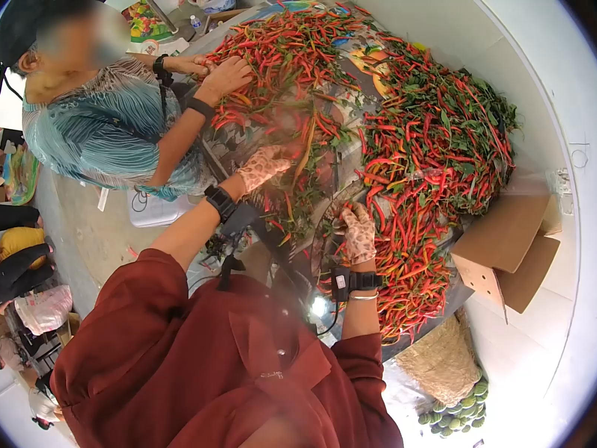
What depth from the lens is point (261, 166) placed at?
426 mm

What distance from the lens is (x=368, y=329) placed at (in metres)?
0.38

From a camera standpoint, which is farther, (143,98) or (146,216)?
(146,216)

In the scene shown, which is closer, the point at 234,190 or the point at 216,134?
the point at 234,190

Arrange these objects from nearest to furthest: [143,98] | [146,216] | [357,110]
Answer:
[143,98] → [357,110] → [146,216]

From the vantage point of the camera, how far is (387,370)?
1.31 m

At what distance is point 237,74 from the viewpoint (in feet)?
1.40

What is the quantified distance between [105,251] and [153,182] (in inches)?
57.79

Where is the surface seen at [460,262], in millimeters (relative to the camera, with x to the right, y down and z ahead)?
(451, 109, 515)

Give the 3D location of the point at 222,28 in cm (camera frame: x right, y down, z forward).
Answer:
(-23.5, -63.0, 50.9)

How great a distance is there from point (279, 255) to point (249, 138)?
0.31 m

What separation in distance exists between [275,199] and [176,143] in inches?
10.51

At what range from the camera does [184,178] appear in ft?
1.92

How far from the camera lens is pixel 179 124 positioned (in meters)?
0.38

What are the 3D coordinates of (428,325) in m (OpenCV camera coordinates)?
(0.416, 0.321, 0.591)

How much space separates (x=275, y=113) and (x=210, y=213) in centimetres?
31.5

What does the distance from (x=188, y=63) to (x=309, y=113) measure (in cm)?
33.9

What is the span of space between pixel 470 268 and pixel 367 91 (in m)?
0.55

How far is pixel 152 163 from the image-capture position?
0.36 meters

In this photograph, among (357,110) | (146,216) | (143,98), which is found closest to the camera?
(143,98)

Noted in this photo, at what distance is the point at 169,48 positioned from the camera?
31.76 inches

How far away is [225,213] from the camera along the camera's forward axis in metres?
0.40

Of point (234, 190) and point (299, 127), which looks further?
point (299, 127)
